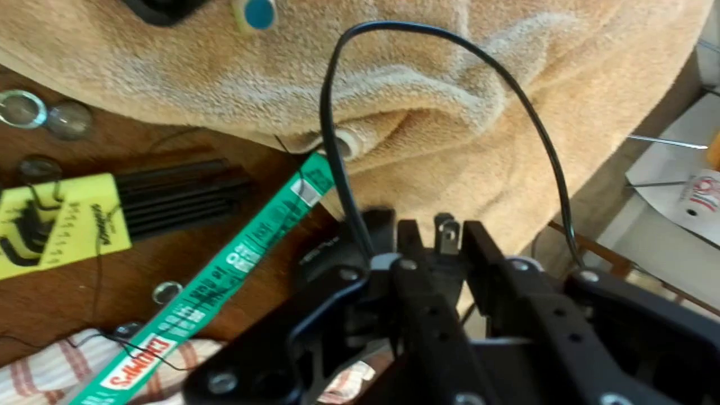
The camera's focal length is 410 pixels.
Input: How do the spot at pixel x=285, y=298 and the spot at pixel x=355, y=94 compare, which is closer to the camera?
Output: the spot at pixel x=355, y=94
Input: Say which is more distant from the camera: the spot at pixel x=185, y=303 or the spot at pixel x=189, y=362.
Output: the spot at pixel x=189, y=362
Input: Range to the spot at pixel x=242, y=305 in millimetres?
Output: 328 mm
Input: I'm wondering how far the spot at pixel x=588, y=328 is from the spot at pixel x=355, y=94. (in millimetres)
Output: 209 mm
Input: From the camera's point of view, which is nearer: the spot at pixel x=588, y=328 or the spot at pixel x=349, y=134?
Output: the spot at pixel x=588, y=328
